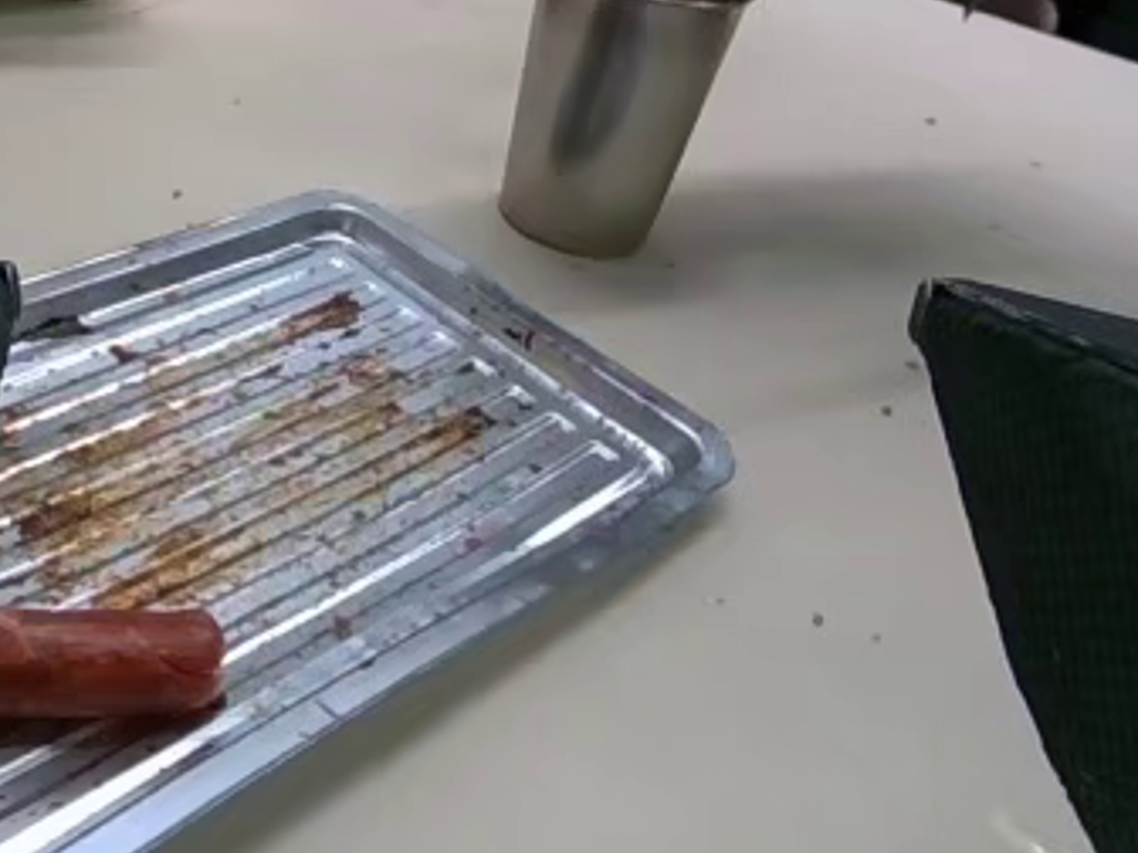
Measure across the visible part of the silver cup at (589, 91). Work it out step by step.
Physical size ~ 5.1 cm
Edge pixels: (523, 80), (700, 110)
Size in pixels = sqrt((700 - 523)**2 + (110 - 80)**2) = 180 px
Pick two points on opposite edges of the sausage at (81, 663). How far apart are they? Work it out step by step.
Physical size ~ 1.6 cm
Edge pixels: (81, 610), (81, 715)
Size in pixels = 715 - 610 = 105 px
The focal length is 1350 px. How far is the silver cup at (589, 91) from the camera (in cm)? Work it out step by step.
Depth = focal length * physical size / size in pixels = 1350 * 5.1 / 180 = 38.2 cm
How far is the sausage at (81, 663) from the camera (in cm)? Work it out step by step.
Depth = focal length * physical size / size in pixels = 1350 * 1.6 / 105 = 20.6 cm
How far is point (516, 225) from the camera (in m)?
0.401
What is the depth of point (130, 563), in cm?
24.2
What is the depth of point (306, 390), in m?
0.300
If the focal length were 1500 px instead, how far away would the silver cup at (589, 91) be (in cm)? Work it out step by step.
Depth = focal length * physical size / size in pixels = 1500 * 5.1 / 180 = 42.5 cm
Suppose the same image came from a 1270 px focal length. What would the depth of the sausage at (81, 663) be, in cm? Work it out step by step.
Depth = focal length * physical size / size in pixels = 1270 * 1.6 / 105 = 19.4 cm
